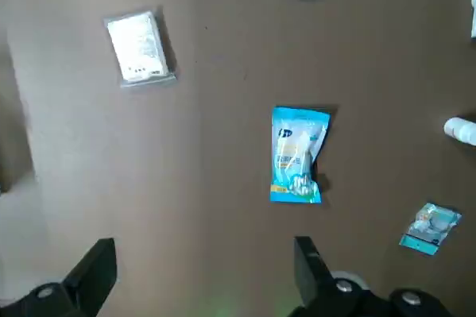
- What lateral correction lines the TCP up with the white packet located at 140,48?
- The side offset from the fingertips to the white packet located at 140,48 works out to 0.124 m left.
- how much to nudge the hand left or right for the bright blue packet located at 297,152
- To line the gripper up with the bright blue packet located at 297,152, it needs to move 0.133 m right.
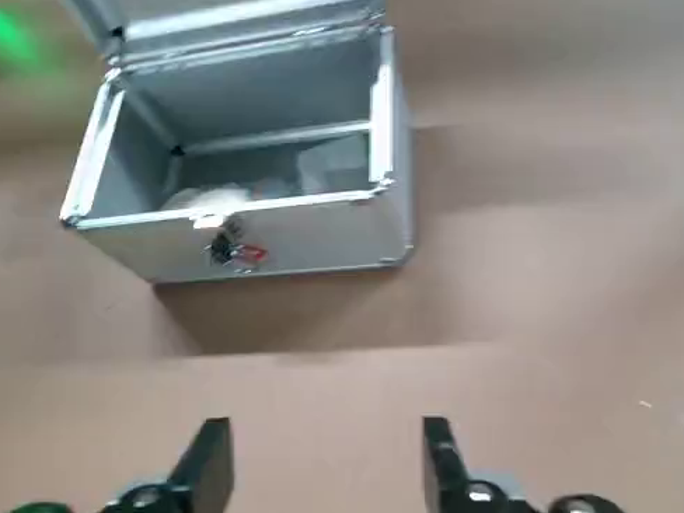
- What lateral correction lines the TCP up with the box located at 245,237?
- The side offset from the fingertips to the box located at 245,237 works out to 0.076 m left.
